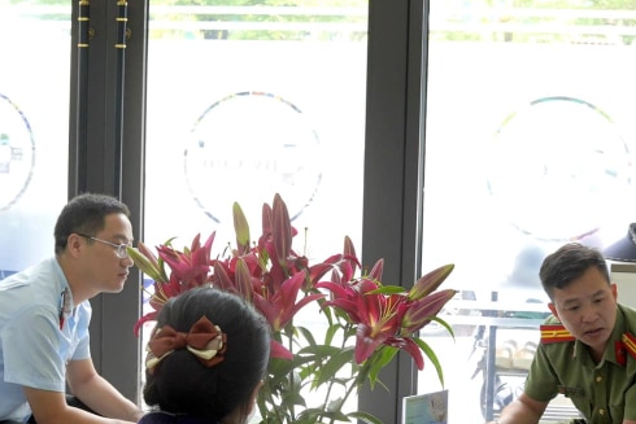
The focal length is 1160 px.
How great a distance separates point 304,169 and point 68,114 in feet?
2.82

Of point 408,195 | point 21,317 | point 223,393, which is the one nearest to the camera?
point 223,393

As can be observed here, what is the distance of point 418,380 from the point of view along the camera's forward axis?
396cm

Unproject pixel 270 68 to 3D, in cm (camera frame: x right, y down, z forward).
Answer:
(-16, -49, 402)

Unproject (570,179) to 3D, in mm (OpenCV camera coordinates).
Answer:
(847, -109, 3855)

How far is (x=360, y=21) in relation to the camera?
3.93m

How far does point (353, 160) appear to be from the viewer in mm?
3959

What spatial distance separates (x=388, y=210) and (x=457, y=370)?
62 centimetres

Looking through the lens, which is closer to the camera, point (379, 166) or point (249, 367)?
point (249, 367)

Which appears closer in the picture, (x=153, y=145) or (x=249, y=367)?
(x=249, y=367)

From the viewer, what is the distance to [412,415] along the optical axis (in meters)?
2.25

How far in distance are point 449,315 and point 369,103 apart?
77 centimetres

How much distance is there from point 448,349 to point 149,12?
5.12ft

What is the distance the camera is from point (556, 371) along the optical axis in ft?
8.82

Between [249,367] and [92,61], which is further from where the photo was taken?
[92,61]

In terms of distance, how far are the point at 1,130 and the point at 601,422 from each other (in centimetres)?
249

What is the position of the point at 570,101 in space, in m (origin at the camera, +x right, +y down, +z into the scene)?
(0.84, -0.37, 3.84)

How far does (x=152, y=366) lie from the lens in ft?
4.05

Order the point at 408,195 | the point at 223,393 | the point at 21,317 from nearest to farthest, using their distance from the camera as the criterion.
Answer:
the point at 223,393, the point at 21,317, the point at 408,195

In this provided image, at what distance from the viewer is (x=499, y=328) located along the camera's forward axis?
155 inches

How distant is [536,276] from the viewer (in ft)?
12.8

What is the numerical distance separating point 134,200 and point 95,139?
0.25 metres

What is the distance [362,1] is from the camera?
3.93 metres
